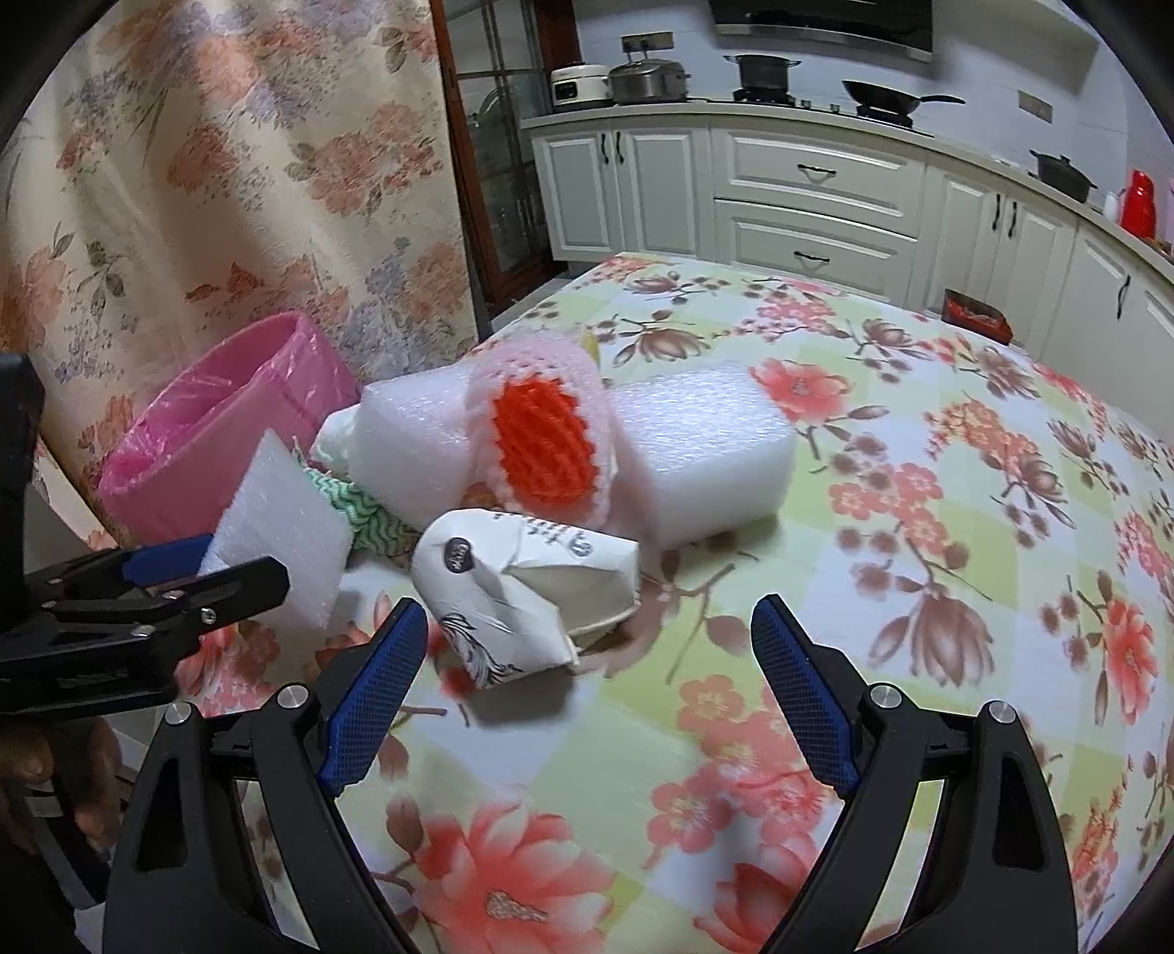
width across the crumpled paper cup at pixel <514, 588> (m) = 0.079
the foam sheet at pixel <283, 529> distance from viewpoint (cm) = 14.4
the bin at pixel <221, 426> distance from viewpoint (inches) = 8.6
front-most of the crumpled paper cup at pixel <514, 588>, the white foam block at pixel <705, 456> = crumpled paper cup
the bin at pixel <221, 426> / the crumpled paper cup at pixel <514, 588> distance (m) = 0.235
